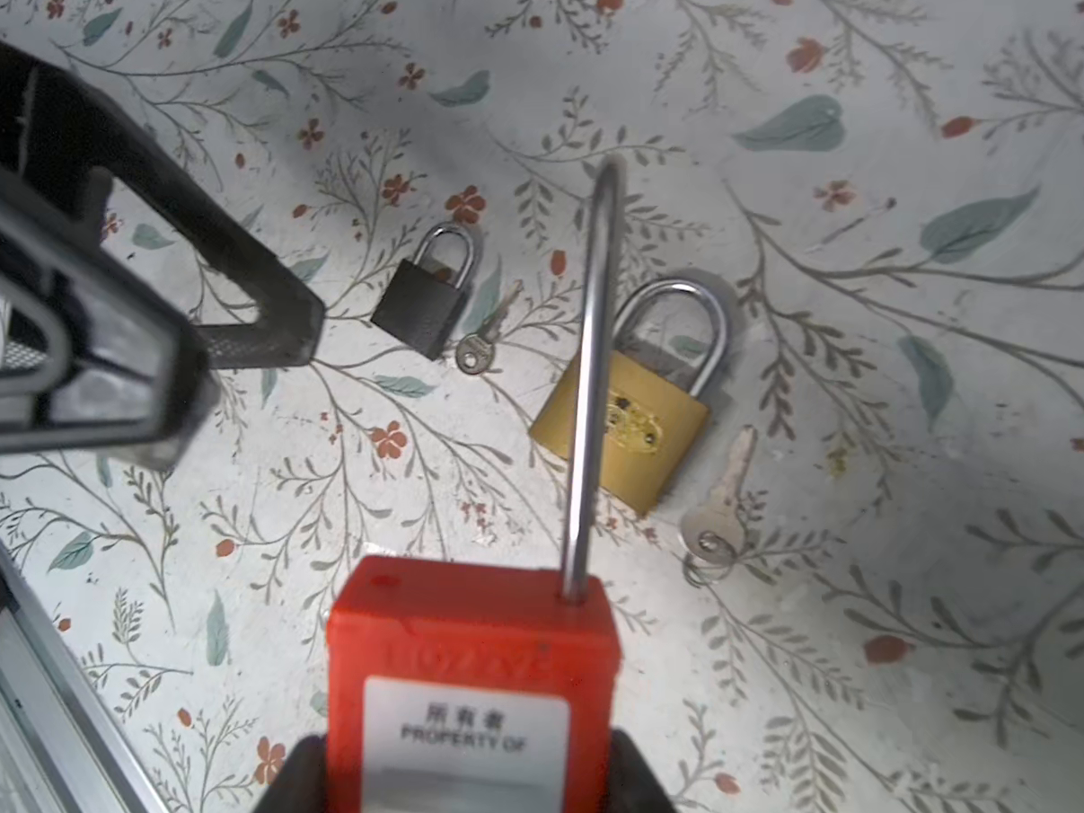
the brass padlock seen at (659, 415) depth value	19.6 centimeters.
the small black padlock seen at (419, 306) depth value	24.0 centimeters.
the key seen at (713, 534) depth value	19.8 centimeters.
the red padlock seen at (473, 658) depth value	7.7 centimeters.
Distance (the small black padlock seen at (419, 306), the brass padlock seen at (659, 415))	10.1 centimeters.
